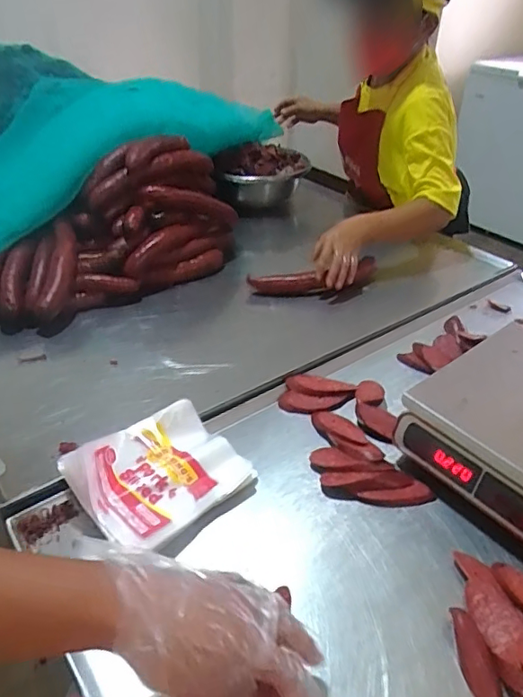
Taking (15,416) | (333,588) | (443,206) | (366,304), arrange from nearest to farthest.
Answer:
(333,588), (15,416), (366,304), (443,206)

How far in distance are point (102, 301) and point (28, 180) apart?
1.189 ft

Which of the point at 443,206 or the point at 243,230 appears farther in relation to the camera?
the point at 243,230

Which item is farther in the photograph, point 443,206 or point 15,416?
point 443,206

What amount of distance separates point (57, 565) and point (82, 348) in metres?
0.57

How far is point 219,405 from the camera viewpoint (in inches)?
31.01

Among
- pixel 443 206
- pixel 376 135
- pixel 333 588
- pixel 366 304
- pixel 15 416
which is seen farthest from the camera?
pixel 376 135

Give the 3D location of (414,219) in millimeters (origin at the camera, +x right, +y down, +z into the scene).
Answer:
(316, -266, 1128)

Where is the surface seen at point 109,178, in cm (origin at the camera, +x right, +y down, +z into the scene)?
(-29.8, -33.3, 106.8)

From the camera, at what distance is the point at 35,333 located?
93.7 cm

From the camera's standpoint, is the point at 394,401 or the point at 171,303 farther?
the point at 171,303

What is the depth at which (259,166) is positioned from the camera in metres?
1.37

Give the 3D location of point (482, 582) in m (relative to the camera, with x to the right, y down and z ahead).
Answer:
(0.233, 0.247, 0.577)

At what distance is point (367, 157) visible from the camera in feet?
4.33

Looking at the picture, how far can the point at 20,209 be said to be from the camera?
3.463 ft

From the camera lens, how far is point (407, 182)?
120.3 cm

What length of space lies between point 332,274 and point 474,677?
0.70 metres

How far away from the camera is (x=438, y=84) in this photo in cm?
114.2

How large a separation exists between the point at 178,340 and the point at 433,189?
0.62 meters

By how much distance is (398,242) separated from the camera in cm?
118.2

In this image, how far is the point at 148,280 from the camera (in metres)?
1.08

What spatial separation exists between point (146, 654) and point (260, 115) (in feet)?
4.53

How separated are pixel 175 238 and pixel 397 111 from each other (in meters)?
0.56
